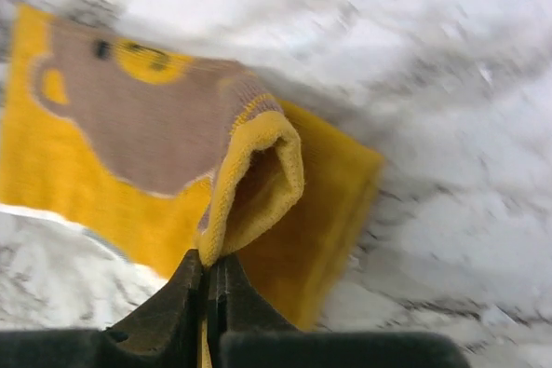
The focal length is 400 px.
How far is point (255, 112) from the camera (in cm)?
14.6
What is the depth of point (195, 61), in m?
0.199
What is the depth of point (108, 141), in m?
0.231
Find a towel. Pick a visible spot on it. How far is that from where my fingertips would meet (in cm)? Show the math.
Where the fingertips would meet: pixel (212, 257), depth ≈ 14.9 cm
Towel: pixel (157, 154), depth ≈ 21.6 cm
Forward = object depth - fingertip depth = 21.6 - 14.9 = 6.7 cm
Right of the fingertips ≈ -3.2 cm
Down from the fingertips ≈ -4.7 cm
Total distance = sqrt(forward^2 + right^2 + down^2) = sqrt(6.7^2 + (-3.2)^2 + (-4.7)^2) = 8.8 cm
